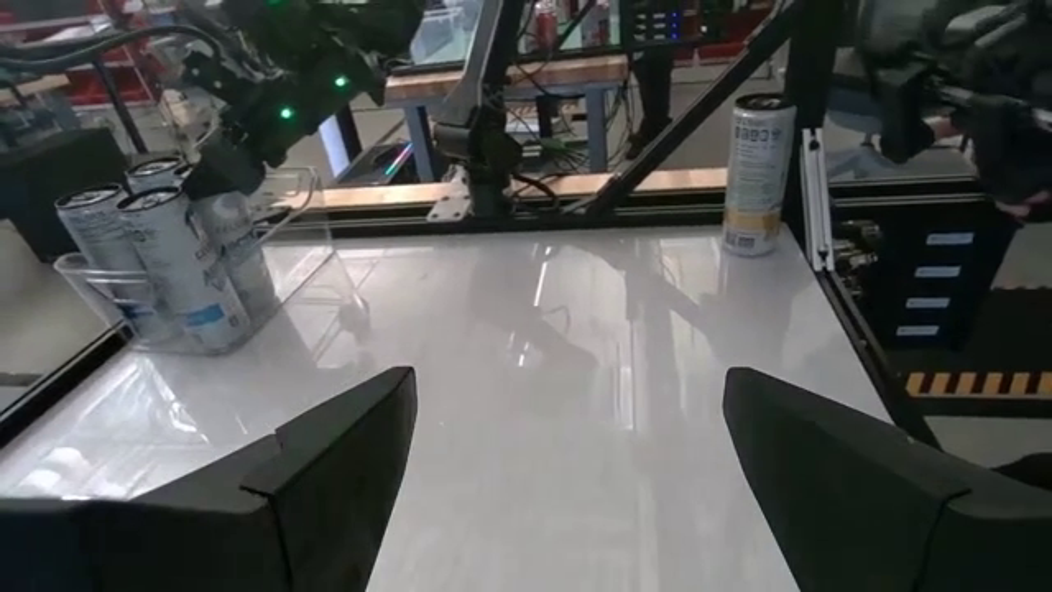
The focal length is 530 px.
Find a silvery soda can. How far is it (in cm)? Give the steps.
Pixel: (176, 249)
Edge pixels: (146, 192), (228, 349)
Size in pixels = sqrt((228 - 146)^2 + (349 - 192)^2) = 177 px
Real size: about 16.4 cm
Distance from the camera = focal length * real size / size in pixels = 530 * 16.4 / 177 = 49.1 cm
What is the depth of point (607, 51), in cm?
163.7
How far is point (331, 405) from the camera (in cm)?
8.4
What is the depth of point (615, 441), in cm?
38.9
